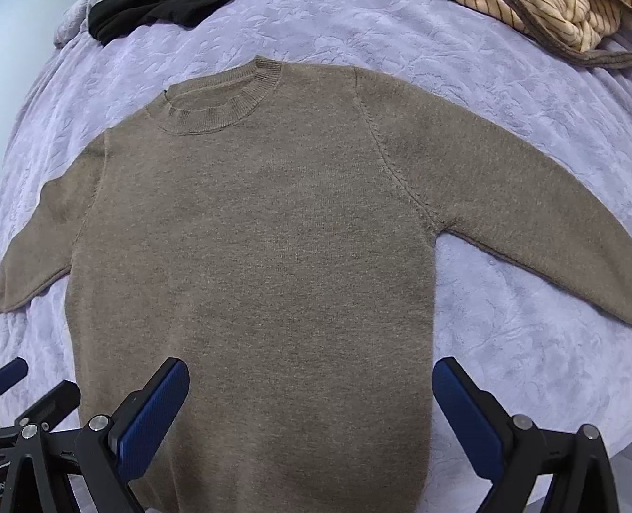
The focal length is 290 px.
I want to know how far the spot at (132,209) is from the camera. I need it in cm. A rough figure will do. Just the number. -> 27
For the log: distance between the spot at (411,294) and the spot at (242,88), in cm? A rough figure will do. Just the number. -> 27
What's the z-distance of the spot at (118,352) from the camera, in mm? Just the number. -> 243
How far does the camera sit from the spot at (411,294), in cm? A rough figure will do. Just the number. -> 22
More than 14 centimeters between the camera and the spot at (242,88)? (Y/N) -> Y.
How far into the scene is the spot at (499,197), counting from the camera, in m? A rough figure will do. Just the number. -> 0.23
